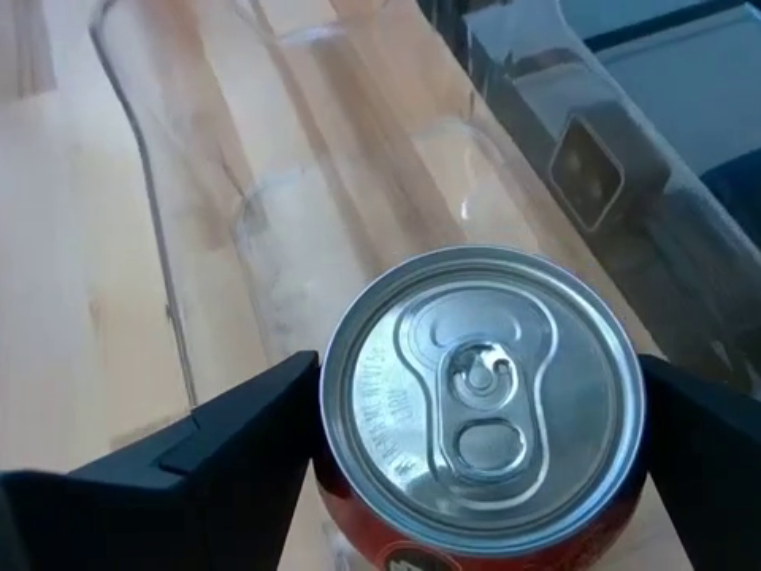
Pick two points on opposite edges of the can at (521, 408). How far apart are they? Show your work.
Actual size: about 5.2 cm
Opposite edges: (321, 408), (644, 408)
Size in the image = 644 - 321 = 323 px
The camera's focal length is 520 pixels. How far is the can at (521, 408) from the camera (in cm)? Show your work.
Depth = focal length * actual size / size in the image = 520 * 5.2 / 323 = 8.4 cm
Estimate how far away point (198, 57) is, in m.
0.33
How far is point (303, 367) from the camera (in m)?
0.10
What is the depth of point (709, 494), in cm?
7.9
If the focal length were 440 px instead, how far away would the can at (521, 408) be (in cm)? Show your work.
Depth = focal length * actual size / size in the image = 440 * 5.2 / 323 = 7.1 cm
